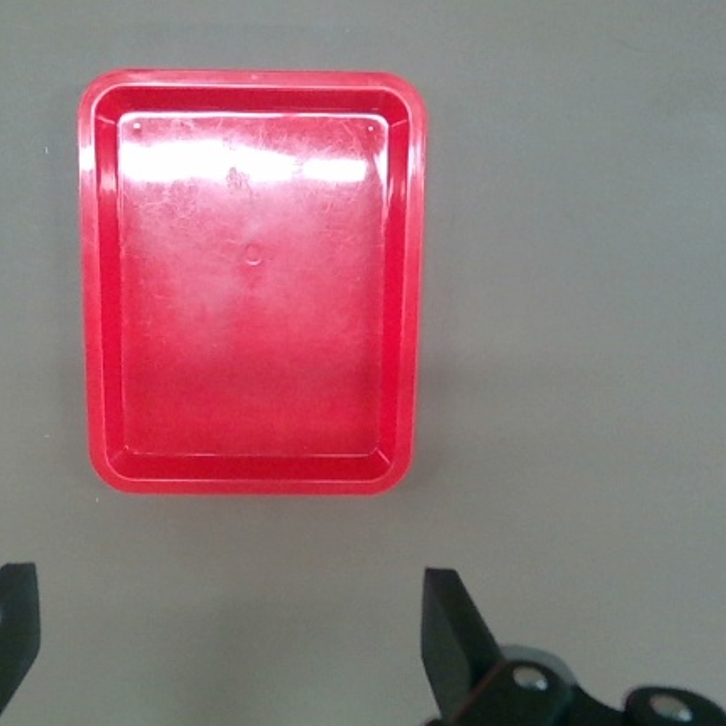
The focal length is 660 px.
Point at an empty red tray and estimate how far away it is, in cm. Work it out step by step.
Location: (97, 276)
Opposite edges: (252, 73), (252, 493)
Size in pixels = 493 - 73 = 420 px
True size ≈ 33.1 cm
Distance = focal length * true size / size in pixels = 660 * 33.1 / 420 = 52.0 cm
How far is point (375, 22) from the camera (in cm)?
51.1
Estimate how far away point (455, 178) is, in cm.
53.1
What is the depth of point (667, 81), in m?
0.521
